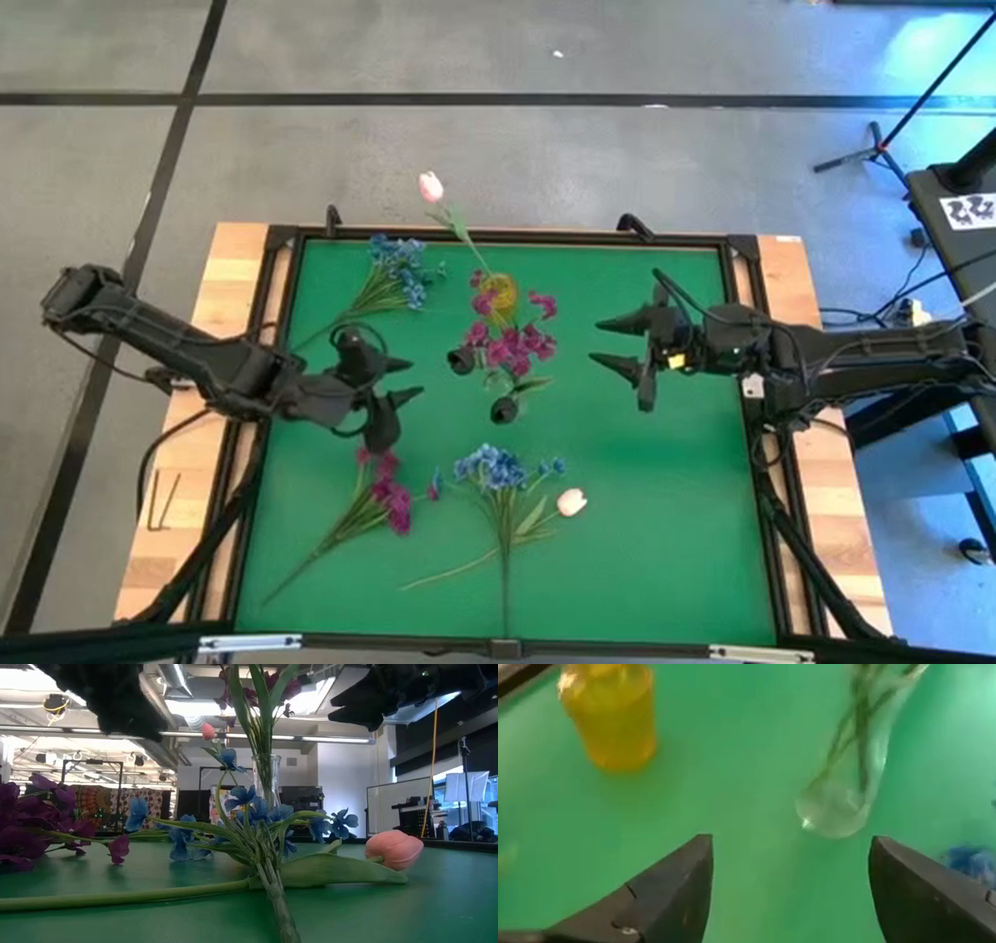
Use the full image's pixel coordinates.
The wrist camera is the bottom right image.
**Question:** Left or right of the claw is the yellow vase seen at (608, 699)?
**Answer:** Left

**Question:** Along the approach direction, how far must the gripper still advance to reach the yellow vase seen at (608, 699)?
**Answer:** 212 mm

